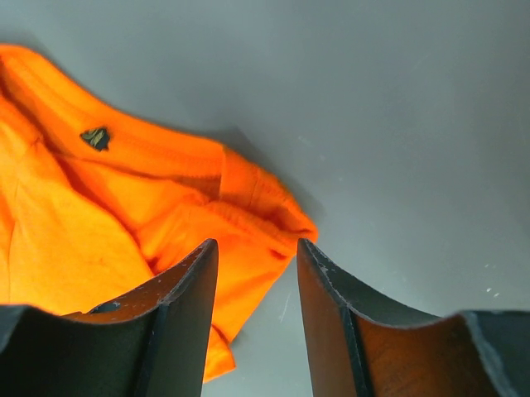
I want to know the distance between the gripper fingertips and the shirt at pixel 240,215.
2.4 centimetres
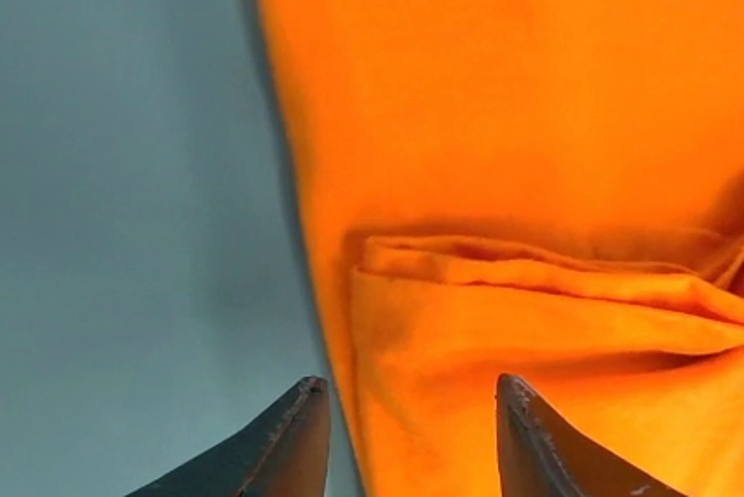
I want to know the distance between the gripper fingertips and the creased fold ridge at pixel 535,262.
5.4 centimetres
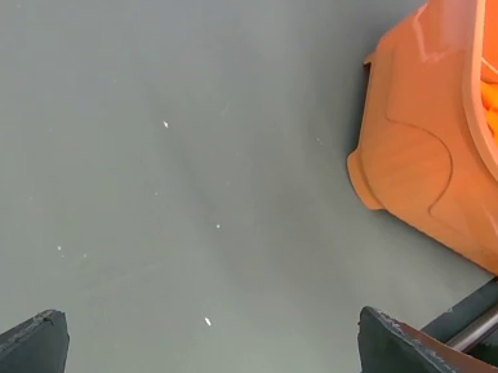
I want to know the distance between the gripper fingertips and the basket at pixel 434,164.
39.4 centimetres
